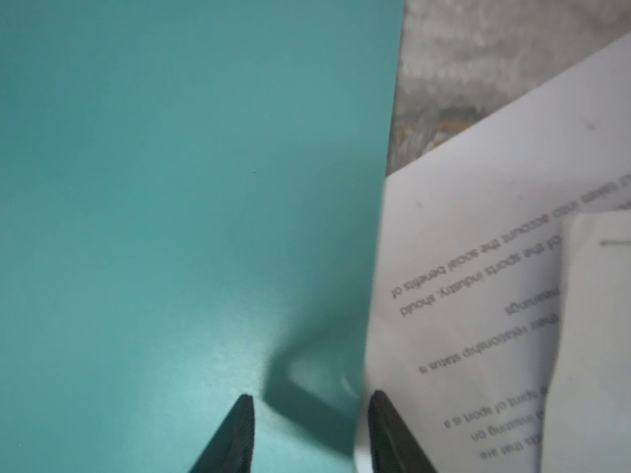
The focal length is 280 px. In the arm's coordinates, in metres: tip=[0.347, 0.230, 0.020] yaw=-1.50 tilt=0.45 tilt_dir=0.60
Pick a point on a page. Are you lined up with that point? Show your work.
Page: pixel (621, 135)
Going straight down, the gripper lands at: (313, 394)
Offset right in the image: about 0.086 m
Offset up in the image: about 0.080 m
Image right, in the arm's axes = (cos(yaw), sin(yaw)) = (cos(-1.50), sin(-1.50)) = (0.071, -0.997)
Image up, in the arm's axes = (-sin(yaw), cos(yaw)) = (0.997, 0.071)
Move = offset right * image right + offset up * image up = 0.086 * (0.071, -0.997) + 0.080 * (0.997, 0.071) = (0.086, -0.080) m
Goal = tip + move = (0.347, 0.230) + (0.086, -0.080) = (0.433, 0.150) m
Length of the move = sqrt(0.086^2 + (-0.080)^2) = 0.117 m
Lined up (within 0.02 m)? 0.117 >= 0.02, so no
